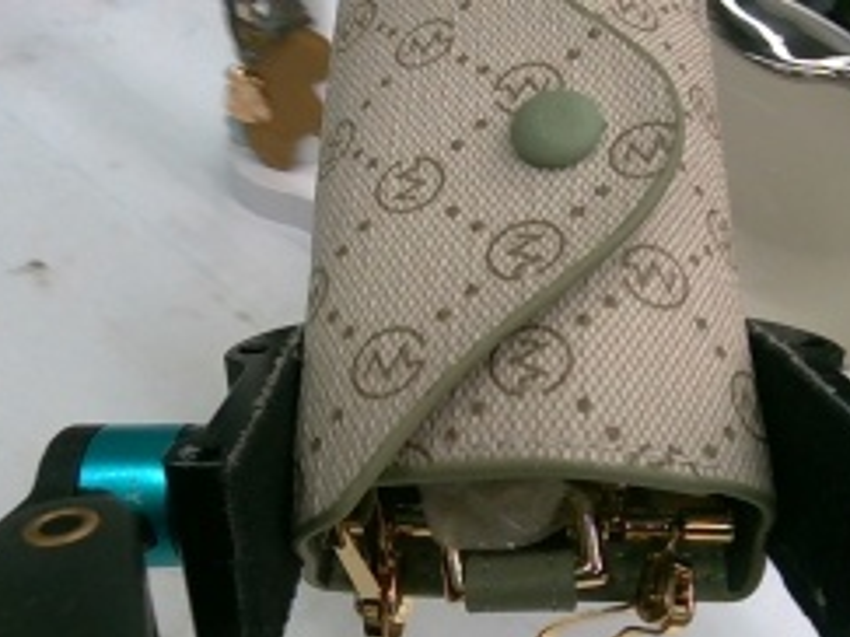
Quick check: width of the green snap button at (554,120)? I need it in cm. About 1.1cm.
